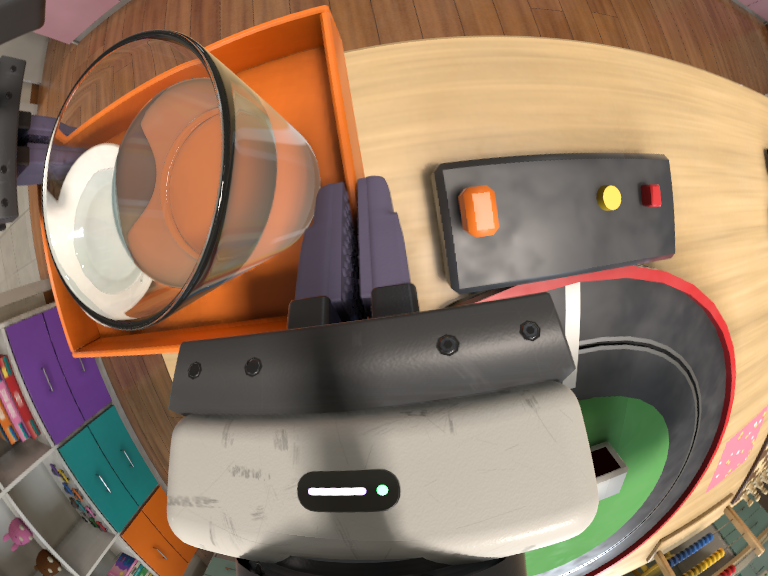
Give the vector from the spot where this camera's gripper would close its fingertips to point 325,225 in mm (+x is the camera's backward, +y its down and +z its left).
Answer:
(29, 9, 9)

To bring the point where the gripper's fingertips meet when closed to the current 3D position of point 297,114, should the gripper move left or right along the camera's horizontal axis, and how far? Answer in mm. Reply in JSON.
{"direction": "left", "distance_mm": 32}

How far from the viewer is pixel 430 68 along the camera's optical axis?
196mm

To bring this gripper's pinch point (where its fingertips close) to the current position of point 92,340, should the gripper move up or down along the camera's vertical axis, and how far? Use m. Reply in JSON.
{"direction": "down", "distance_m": 0.067}

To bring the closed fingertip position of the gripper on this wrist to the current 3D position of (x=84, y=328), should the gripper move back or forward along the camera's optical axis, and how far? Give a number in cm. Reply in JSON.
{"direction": "forward", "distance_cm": 3.1}

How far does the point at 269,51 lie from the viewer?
0.388ft

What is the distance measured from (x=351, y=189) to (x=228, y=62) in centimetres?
9.7

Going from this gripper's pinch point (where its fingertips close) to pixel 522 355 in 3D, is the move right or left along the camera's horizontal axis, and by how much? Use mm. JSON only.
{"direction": "right", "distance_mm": 37}

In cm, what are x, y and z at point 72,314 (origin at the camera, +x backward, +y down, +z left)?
(-14.9, 1.9, 21.7)

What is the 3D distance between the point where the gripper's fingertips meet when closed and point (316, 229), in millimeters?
33

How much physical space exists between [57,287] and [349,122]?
0.718ft

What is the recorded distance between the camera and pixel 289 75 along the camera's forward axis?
13.0cm

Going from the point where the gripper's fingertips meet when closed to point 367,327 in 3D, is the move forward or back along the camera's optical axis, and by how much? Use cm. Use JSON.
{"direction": "back", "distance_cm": 5.9}

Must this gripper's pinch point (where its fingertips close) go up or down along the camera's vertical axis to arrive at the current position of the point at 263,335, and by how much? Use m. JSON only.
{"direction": "down", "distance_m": 0.040}

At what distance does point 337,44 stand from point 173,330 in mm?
176

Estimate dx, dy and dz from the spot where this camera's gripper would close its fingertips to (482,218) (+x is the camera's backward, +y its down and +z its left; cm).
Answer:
(-3.8, -0.8, -6.2)

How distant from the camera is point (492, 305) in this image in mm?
67

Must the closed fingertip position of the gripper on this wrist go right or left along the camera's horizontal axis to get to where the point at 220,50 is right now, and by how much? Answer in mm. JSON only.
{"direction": "left", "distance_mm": 64}

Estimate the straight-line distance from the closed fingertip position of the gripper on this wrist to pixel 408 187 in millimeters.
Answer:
103

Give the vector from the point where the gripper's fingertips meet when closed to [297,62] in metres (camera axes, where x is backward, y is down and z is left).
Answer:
(-0.001, -0.083, 0.034)
